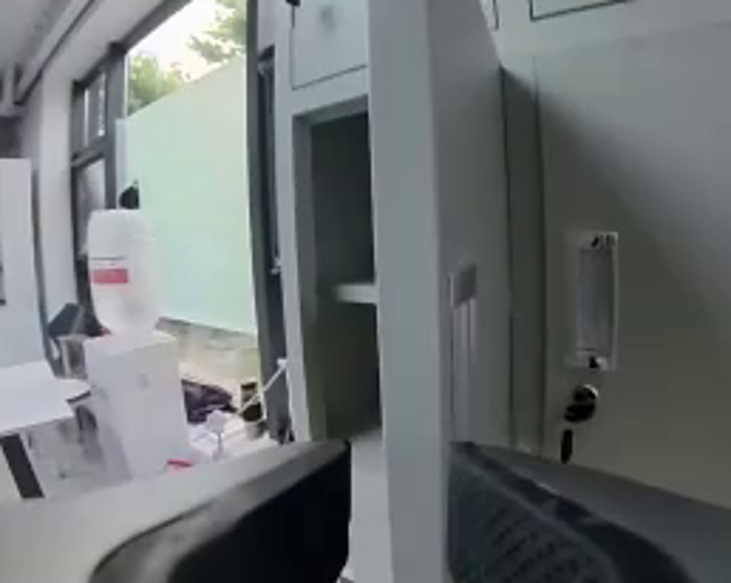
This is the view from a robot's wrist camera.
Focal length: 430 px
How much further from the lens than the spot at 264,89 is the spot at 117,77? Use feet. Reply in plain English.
It's 3.3 feet deeper.
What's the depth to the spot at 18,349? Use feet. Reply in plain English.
Close to 10.0 feet.
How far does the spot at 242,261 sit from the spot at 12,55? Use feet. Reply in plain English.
It's about 11.1 feet.
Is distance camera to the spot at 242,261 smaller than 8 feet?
yes
